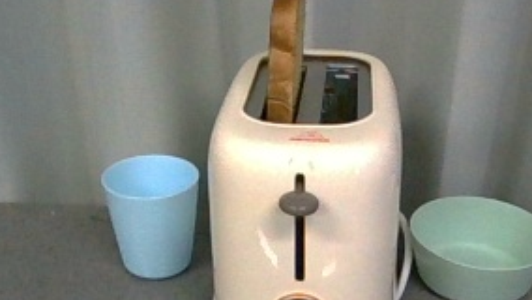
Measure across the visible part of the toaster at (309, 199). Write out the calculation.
Physical size ≈ 12.3 cm
Edge pixels: (211, 204), (400, 195)
Size in the image = sqrt((400 - 211)^2 + (204 - 195)^2) = 189 px
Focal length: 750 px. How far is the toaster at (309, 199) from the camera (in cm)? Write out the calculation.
Distance = focal length * physical size / size in the image = 750 * 12.3 / 189 = 48.8 cm
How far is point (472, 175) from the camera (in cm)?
70.9
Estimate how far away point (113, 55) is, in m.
0.637
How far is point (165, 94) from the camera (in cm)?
66.9
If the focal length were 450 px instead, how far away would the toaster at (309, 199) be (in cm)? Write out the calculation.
Distance = focal length * physical size / size in the image = 450 * 12.3 / 189 = 29.3 cm
